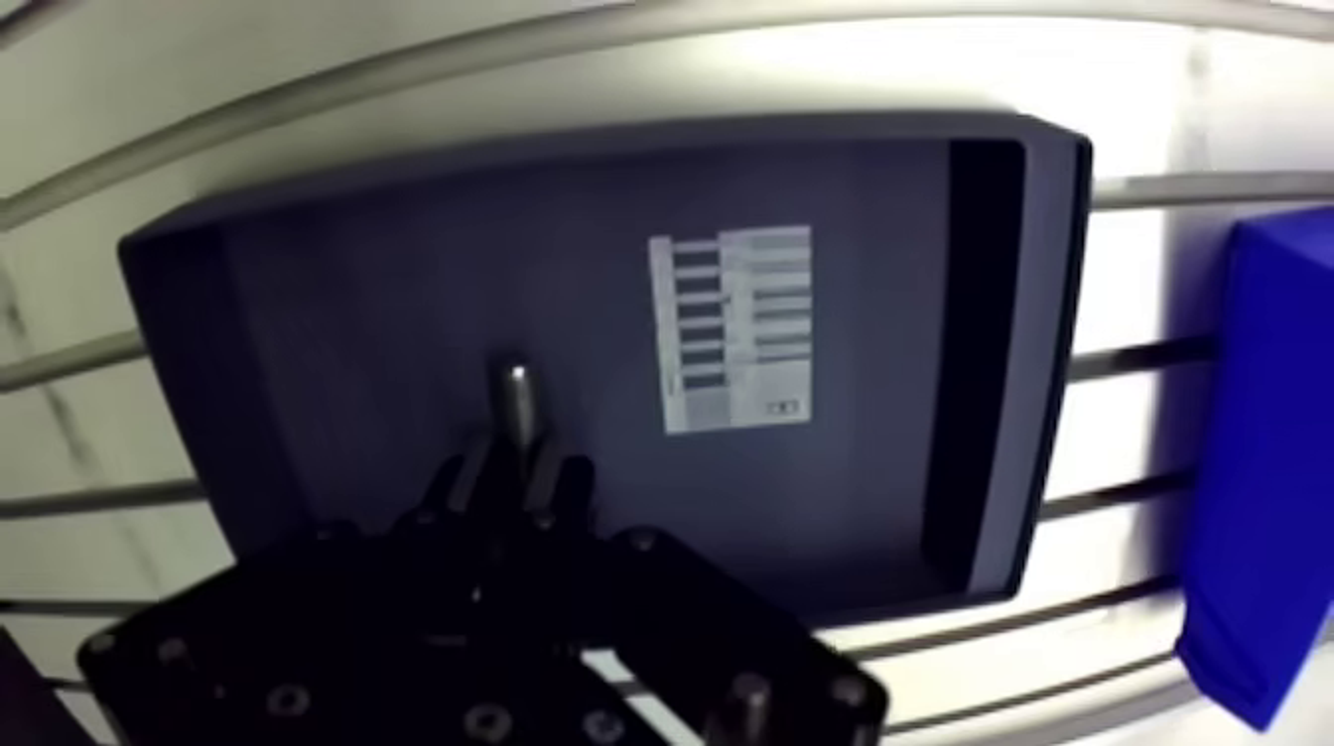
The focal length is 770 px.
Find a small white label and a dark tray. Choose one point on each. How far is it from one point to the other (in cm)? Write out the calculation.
Small white label: at (733, 304), depth ≈ 17.2 cm
Dark tray: at (336, 288), depth ≈ 16.8 cm
Offset in the image plane ≈ 9.3 cm
Depth offset = 17.2 - 16.8 = 0.4 cm
Distance = sqrt(offset in the image plane^2 + depth offset^2) = sqrt(9.3^2 + 0.4^2) = 9.3 cm
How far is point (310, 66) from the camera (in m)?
0.147
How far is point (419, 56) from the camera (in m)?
0.153
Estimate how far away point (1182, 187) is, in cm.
16.9
